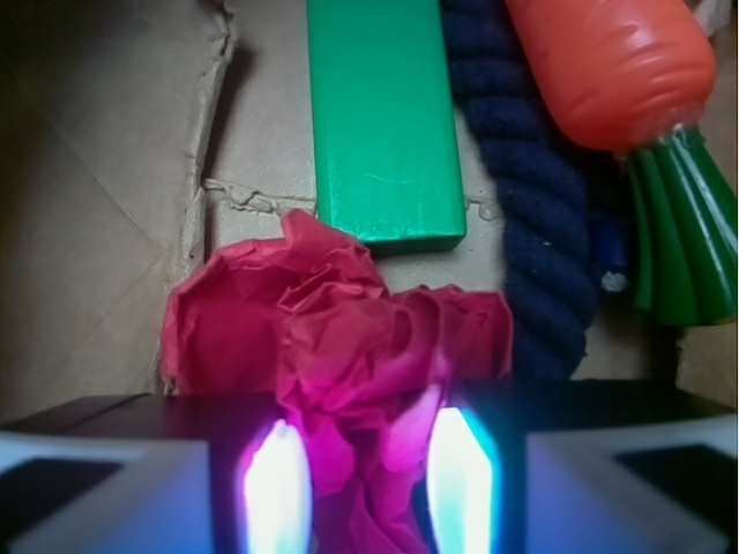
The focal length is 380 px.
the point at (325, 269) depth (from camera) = 77 mm.
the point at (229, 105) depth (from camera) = 95 mm.
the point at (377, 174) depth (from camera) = 79 mm.
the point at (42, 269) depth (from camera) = 97 mm.
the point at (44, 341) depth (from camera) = 96 mm.
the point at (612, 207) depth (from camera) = 73 mm.
